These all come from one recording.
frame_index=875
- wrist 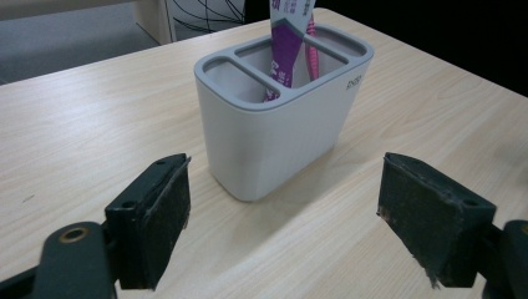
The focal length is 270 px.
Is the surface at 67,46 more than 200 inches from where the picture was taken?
no
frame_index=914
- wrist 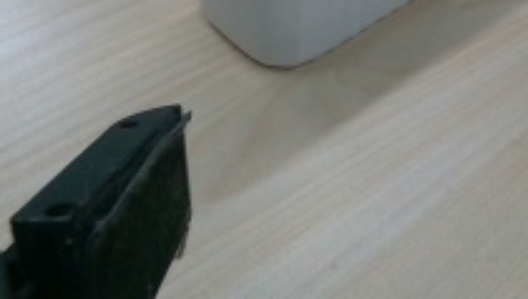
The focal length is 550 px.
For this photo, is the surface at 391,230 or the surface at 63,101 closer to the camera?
the surface at 391,230
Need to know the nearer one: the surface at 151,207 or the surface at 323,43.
the surface at 151,207
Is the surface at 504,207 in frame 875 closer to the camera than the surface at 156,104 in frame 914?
no
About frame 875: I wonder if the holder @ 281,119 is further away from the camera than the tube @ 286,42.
no
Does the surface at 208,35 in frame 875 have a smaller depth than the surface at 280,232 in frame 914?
no
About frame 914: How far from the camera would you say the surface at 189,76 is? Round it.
9 inches
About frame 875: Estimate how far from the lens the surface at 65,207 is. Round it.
9 inches
